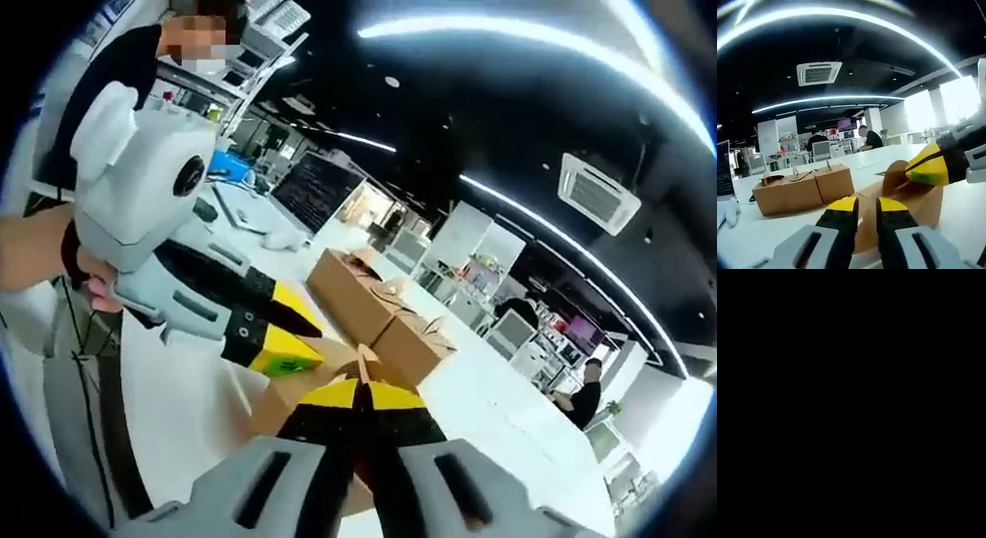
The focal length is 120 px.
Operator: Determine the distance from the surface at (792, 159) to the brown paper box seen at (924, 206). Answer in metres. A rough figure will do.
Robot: 3.3
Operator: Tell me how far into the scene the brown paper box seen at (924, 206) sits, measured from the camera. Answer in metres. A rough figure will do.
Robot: 0.1
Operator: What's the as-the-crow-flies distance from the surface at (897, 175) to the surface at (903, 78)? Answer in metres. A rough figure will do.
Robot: 4.3
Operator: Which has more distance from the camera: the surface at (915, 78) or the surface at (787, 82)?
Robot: surface at (915, 78)
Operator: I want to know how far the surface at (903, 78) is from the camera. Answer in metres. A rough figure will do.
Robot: 3.5
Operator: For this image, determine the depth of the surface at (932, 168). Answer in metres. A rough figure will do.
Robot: 0.1
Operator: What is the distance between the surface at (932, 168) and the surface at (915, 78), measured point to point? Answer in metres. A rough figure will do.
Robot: 4.5
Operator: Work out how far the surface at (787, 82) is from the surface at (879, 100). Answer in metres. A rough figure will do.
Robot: 4.0
